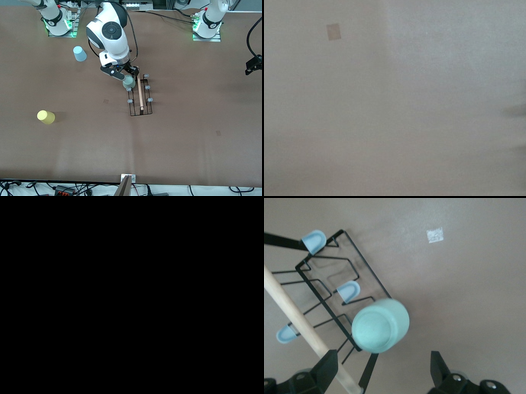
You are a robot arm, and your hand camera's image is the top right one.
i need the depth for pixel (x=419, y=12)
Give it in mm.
Depth: 575mm.
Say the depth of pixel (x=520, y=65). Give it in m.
0.609m or so.
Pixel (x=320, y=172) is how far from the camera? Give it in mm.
Somewhere near 561mm.
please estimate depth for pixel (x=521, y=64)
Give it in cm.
Its depth is about 61.0cm.
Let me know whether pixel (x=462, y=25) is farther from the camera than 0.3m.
Yep
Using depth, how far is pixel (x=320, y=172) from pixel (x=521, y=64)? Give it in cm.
Around 44.5cm, point to point.
